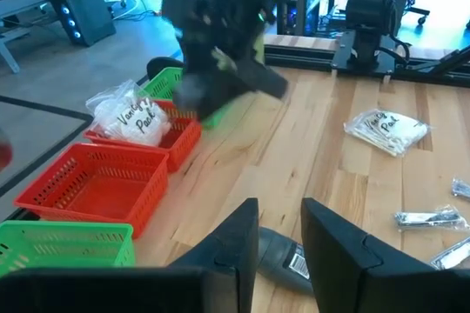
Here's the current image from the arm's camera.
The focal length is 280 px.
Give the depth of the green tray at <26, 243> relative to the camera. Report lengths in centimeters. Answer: About 31.4 cm.
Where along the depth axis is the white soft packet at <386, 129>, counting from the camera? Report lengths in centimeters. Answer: That's 43.9 cm.
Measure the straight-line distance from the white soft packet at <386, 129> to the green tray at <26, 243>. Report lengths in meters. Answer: It's about 0.500 m.
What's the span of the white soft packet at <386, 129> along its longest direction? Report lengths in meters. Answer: About 0.102 m, I think.
